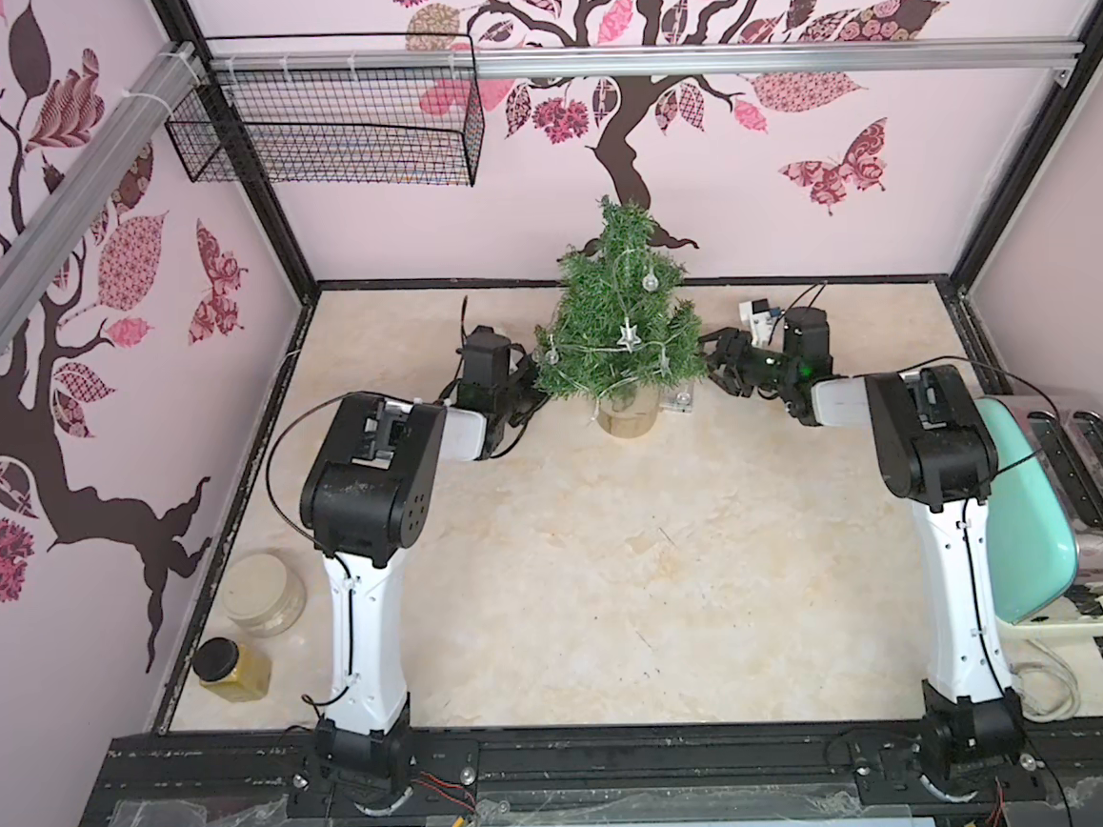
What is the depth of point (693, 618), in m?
0.866
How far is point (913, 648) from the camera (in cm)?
84.0
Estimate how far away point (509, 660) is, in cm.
83.7
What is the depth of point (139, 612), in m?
0.843
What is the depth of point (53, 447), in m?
0.717
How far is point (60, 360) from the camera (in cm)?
71.8
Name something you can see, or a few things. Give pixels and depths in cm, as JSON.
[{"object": "clear battery box", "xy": [680, 406], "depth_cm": 105.9}, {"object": "black wire basket", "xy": [371, 125], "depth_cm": 81.7}]
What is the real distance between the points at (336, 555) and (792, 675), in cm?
55.4
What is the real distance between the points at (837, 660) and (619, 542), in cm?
30.1
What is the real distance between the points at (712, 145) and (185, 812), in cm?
108.1
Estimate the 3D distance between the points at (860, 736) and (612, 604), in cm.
31.4
